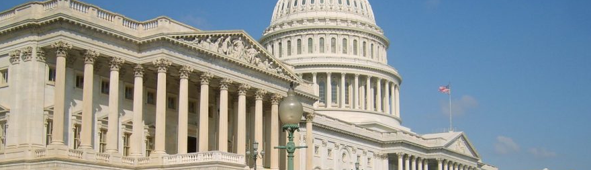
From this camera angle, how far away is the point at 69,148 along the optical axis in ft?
179

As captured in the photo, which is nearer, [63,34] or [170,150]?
[63,34]

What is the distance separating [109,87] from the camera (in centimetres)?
5813

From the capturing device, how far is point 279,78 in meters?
71.4

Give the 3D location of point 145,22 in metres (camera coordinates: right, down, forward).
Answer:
(-10.13, -4.22, 60.70)

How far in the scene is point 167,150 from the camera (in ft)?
212

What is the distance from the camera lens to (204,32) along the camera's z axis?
62.3 meters

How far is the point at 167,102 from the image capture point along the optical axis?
65419 mm

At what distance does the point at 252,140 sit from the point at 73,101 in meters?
18.6

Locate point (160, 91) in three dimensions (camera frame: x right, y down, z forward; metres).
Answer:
(-8.94, 0.44, 59.36)

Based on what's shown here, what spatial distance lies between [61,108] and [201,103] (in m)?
11.5

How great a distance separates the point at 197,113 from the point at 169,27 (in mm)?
9911

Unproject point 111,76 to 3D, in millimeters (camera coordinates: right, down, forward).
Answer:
(-11804, -516, 57565)

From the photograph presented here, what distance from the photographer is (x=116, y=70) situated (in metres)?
57.6

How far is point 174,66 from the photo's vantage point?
199ft

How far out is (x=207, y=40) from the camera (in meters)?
63.1

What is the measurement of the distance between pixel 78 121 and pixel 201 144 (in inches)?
332

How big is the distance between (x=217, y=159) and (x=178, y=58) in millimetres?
8621

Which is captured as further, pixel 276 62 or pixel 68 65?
pixel 276 62

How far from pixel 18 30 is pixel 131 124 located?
34.0 ft

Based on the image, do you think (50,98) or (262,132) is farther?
(262,132)
